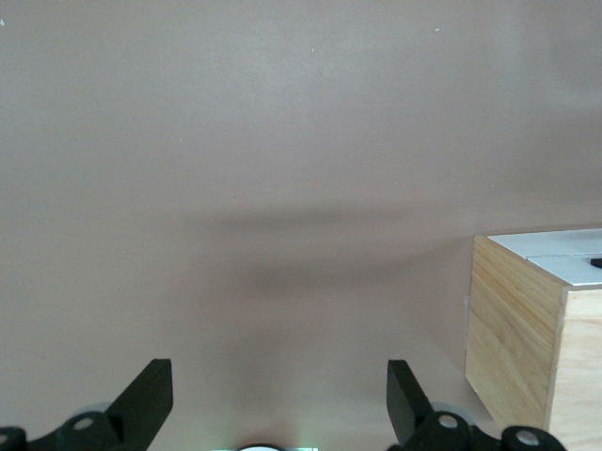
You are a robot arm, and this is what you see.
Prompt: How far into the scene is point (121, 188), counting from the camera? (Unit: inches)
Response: 21 inches

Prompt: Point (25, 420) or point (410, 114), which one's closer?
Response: Point (410, 114)

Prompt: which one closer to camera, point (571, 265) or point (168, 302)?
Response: Point (571, 265)

